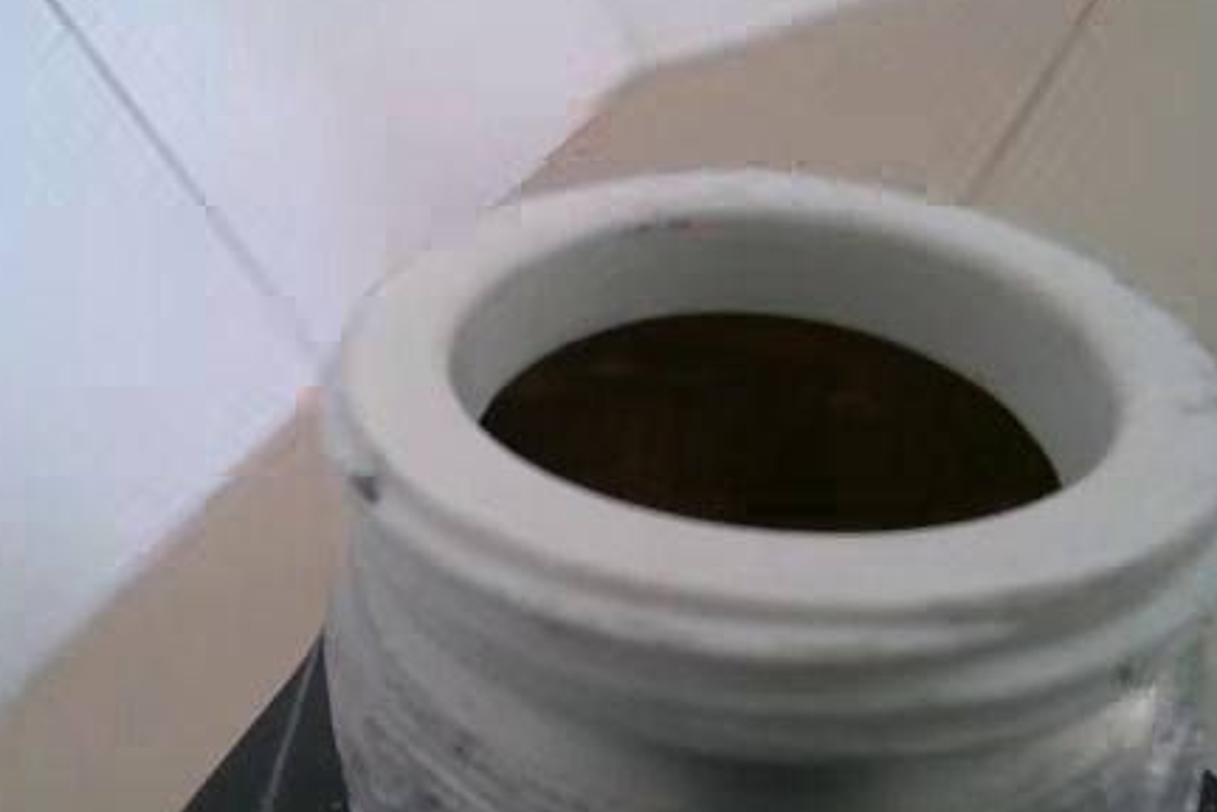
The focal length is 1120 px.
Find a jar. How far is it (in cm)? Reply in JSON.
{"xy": [852, 788], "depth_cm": 5.0}
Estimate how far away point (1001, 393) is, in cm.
6.3
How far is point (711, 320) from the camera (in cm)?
6.7
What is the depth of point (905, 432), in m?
0.068
